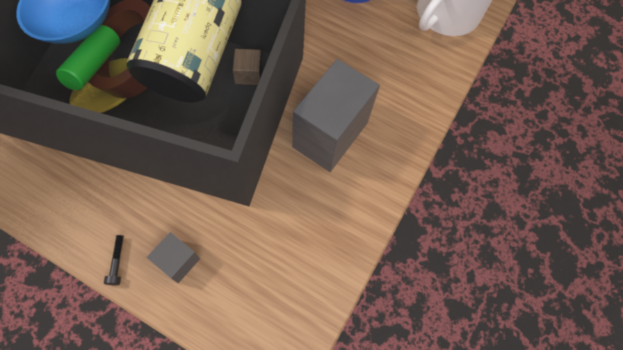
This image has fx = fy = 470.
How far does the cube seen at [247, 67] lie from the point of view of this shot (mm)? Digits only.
524
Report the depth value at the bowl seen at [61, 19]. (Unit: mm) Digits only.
487
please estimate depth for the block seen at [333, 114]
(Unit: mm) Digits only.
450
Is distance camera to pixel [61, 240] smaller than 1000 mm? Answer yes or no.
Yes
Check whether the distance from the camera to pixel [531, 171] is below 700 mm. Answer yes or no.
No
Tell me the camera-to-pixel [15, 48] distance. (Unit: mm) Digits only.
507
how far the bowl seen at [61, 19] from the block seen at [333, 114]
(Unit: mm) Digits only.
303
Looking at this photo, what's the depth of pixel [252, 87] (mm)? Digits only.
549
